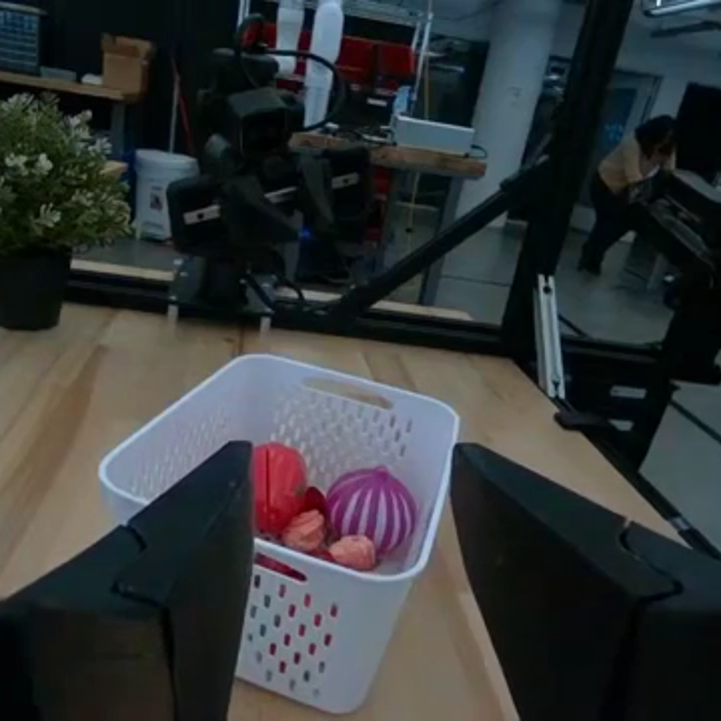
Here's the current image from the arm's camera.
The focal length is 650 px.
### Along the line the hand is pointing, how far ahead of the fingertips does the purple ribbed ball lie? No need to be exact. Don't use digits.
Two hundred thirty-nine millimetres

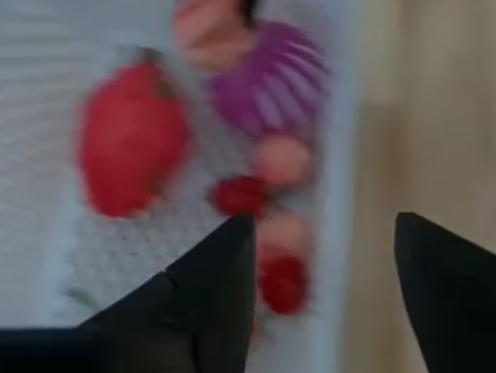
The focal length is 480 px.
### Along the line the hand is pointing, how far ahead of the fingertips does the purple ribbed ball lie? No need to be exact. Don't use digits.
One hundred twenty millimetres

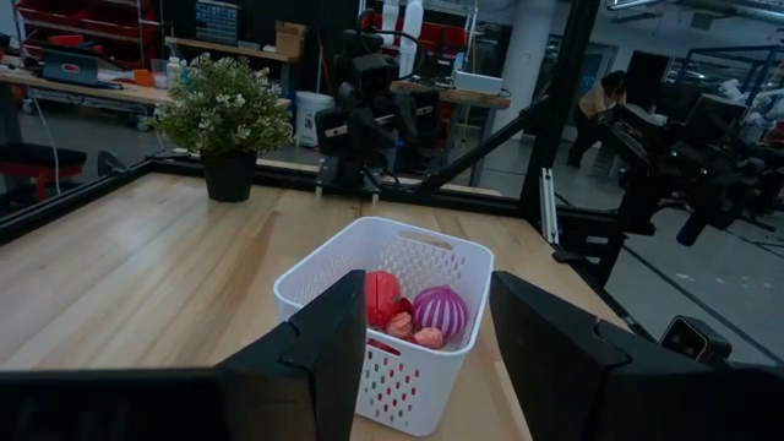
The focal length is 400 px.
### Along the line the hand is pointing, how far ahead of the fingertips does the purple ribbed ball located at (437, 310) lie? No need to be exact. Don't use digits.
Two hundred thirty-nine millimetres

